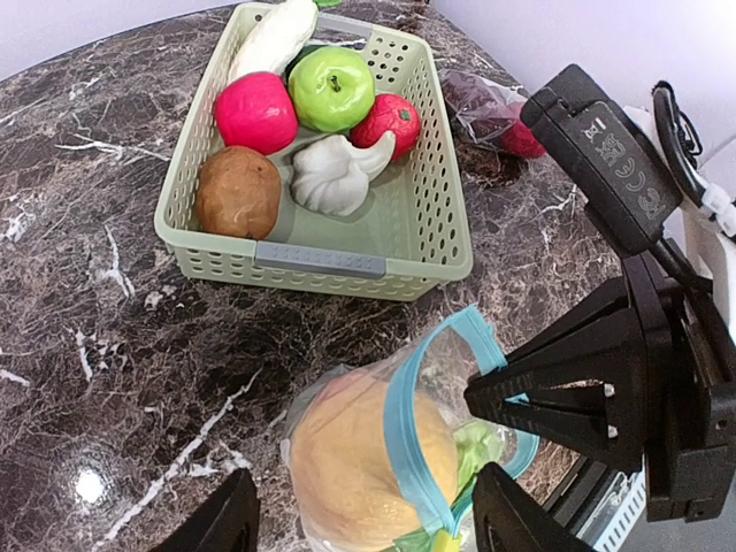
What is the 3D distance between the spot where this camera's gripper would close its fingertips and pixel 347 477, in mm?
44

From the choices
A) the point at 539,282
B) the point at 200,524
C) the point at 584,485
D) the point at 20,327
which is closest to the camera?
the point at 200,524

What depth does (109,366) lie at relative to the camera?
243mm

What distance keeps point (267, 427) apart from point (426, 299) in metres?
0.17

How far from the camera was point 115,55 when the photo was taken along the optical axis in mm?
360

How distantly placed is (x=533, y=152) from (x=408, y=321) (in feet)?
0.90

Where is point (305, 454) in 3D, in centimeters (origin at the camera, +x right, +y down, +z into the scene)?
(-2.1, 7.0, 14.5)

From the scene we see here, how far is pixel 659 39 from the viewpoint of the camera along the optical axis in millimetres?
394

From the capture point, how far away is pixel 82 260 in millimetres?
266

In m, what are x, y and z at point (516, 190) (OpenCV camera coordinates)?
(0.189, -0.104, 0.437)

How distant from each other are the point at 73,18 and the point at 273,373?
50.9 cm

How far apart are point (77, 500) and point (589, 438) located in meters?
0.31

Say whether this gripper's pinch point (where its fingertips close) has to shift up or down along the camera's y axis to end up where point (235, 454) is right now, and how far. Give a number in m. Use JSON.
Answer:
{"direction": "down", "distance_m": 0.069}

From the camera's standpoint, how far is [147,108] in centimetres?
34.1

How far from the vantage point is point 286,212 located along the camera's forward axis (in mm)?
333

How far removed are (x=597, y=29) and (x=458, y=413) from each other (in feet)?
2.11

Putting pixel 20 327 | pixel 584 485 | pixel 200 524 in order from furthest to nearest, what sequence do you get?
pixel 584 485 > pixel 20 327 > pixel 200 524

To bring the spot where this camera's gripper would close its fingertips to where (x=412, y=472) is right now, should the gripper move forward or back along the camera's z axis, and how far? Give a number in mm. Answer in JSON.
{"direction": "forward", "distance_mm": 23}

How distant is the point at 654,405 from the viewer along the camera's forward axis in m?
0.10

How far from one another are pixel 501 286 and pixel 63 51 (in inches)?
24.44

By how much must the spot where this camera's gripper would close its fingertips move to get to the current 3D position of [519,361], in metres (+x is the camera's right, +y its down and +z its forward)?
(0.060, -0.022, 0.049)

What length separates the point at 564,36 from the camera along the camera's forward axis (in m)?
0.52

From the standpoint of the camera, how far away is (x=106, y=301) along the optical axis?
26.1cm

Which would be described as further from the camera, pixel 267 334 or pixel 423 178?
pixel 423 178

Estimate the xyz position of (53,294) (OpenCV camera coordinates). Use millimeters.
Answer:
(-241, 14, 248)

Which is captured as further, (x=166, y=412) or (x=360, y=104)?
(x=360, y=104)
